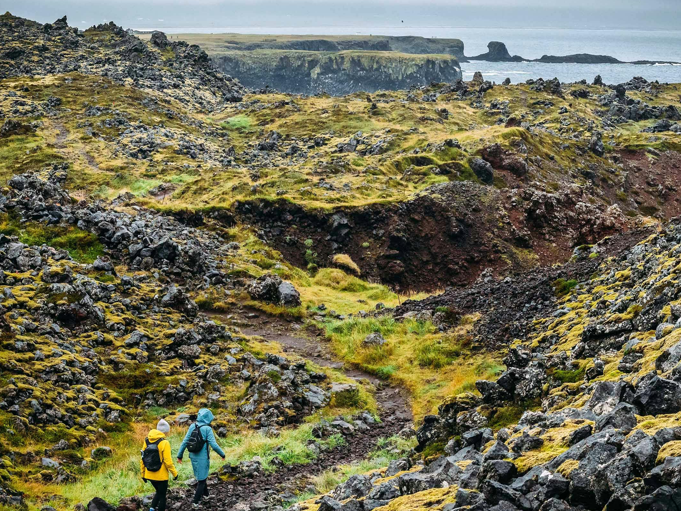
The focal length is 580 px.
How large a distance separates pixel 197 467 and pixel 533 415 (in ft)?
29.2

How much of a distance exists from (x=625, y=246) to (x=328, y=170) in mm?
30665

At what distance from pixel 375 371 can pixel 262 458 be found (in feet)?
34.2

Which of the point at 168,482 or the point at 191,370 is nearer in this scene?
the point at 168,482

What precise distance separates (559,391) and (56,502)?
1335cm

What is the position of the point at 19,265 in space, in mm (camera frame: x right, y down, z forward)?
(-14143, 429, 25935)

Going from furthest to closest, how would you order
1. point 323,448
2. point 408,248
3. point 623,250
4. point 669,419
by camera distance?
point 408,248
point 623,250
point 323,448
point 669,419

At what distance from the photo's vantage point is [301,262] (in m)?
43.3

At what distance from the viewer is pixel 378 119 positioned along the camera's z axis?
77.3 metres

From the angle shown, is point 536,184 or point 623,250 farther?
point 536,184

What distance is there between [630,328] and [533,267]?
95.8 feet

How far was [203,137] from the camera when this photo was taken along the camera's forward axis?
231 ft

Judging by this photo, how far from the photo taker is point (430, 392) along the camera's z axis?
24081 mm

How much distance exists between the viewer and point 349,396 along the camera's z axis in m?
24.0

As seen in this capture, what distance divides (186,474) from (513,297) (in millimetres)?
18967

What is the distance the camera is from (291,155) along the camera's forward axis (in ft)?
211

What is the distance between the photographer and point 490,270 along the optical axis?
4141 centimetres

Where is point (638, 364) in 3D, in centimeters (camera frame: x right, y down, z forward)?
(721, 263, 1373)

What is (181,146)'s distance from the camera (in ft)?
208

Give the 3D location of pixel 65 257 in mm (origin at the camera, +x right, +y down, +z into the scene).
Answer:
(-13089, 80, 27958)

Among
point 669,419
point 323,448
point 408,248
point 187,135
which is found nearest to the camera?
point 669,419

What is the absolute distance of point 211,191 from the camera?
48.4m

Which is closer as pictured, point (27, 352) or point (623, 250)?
point (27, 352)
